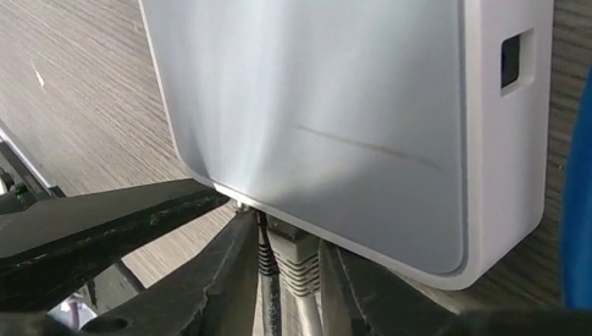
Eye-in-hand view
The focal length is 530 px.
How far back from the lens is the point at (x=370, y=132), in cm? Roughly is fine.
9 centimeters.
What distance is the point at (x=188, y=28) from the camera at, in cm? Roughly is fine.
13 centimeters.
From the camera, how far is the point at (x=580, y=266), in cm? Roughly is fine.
9 centimeters.
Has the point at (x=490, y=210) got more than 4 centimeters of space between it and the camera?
Yes.
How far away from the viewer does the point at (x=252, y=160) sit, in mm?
126 millimeters.
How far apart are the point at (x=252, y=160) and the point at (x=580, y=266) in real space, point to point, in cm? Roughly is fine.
7 centimeters.
